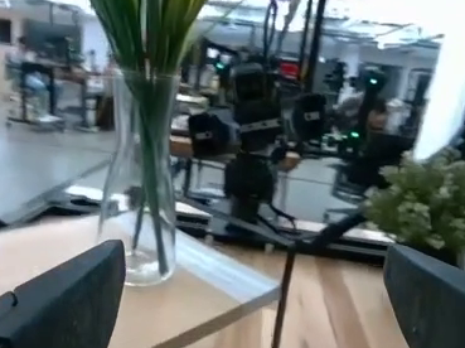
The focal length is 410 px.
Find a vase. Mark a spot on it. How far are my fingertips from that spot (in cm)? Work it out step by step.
Where the fingertips would meet: at (262, 264), depth ≈ 11.0 cm
Vase: at (139, 214), depth ≈ 27.5 cm
Forward = object depth − fingertip depth = 27.5 − 11.0 = 16.5 cm
Right of the fingertips ≈ -6.7 cm
Down from the fingertips ≈ -0.4 cm
Straight-line distance = √(forward² + right² + down²) = √(16.5² + (-6.7)² + (-0.4)²) = 17.8 cm
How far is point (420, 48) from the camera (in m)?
3.874
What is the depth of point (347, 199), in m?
3.592
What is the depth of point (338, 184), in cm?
365.4
